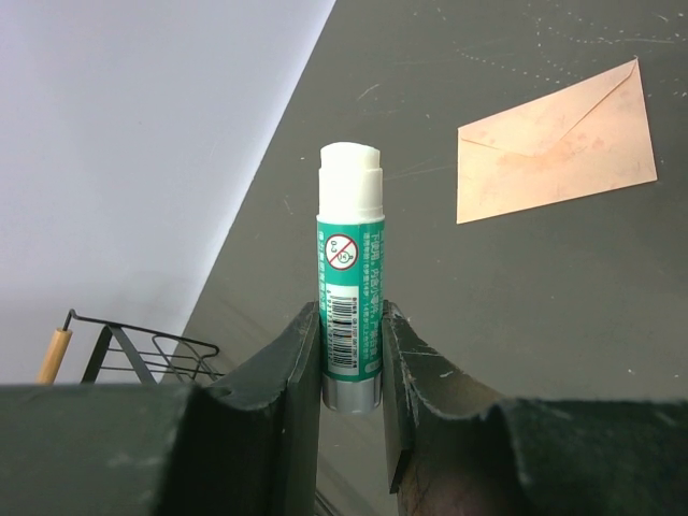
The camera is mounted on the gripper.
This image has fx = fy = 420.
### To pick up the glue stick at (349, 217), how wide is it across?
0.018 m.

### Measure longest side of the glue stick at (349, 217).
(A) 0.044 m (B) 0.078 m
B

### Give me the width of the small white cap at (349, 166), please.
0.017 m.

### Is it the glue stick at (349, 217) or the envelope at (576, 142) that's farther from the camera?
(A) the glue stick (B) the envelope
B

